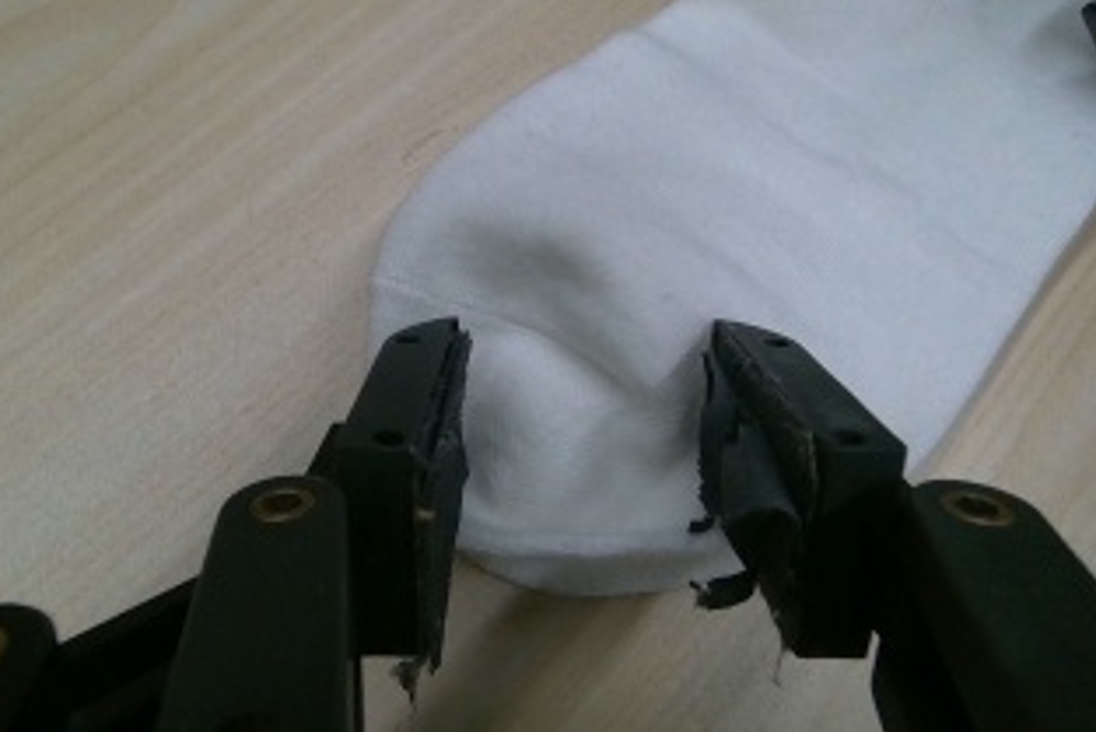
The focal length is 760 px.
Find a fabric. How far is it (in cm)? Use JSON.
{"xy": [817, 162], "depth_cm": 12.7}
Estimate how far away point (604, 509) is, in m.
0.094
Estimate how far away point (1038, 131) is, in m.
0.139
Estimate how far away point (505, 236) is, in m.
0.107
